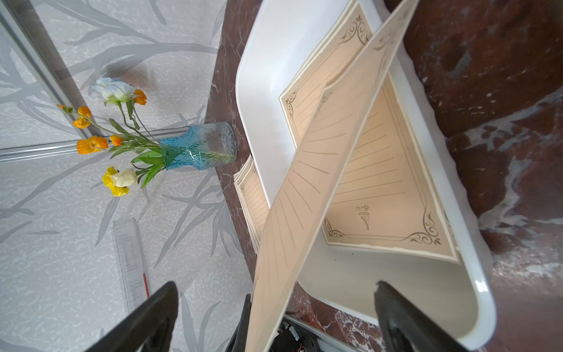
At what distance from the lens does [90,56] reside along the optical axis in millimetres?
480

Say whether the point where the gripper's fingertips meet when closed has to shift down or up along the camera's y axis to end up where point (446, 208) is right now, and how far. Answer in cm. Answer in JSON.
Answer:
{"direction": "up", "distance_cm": 3.2}

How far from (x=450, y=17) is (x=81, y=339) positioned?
100.2 centimetres

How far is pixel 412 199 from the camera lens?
0.206m

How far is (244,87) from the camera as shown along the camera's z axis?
340 millimetres

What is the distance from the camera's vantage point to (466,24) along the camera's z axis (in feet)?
0.497

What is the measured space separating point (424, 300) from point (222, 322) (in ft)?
2.507

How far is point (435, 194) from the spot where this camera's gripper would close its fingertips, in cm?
17.7

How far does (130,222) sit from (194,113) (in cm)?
45.2

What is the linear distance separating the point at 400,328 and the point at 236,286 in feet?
2.732

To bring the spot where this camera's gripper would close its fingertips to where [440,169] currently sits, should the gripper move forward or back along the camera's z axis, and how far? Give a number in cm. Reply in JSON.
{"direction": "forward", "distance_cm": 3.0}

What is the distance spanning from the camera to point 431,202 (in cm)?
19.0

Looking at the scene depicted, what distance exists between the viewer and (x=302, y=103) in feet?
1.033

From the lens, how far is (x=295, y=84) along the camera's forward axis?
31.6cm

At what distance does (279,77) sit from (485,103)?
0.858 feet

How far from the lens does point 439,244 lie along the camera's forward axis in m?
0.192

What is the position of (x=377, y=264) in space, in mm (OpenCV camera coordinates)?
(133, 106, 258)

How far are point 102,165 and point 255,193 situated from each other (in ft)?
2.029

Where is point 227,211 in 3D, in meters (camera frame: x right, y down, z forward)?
(-0.210, 0.139, 0.871)

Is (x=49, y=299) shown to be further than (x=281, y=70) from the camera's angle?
Yes

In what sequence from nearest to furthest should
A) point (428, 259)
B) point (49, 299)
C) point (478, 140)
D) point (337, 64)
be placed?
1. point (478, 140)
2. point (428, 259)
3. point (337, 64)
4. point (49, 299)

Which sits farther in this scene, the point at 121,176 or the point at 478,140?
the point at 121,176

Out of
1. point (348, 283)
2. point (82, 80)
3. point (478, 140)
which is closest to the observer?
point (478, 140)

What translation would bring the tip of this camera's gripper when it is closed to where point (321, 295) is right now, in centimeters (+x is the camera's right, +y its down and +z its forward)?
(6.2, 9.9, 17.3)

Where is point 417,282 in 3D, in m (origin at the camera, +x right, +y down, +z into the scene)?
(0.150, 0.103, 0.208)

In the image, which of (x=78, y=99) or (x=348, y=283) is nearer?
(x=348, y=283)

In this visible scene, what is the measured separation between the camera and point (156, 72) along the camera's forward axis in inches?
23.10
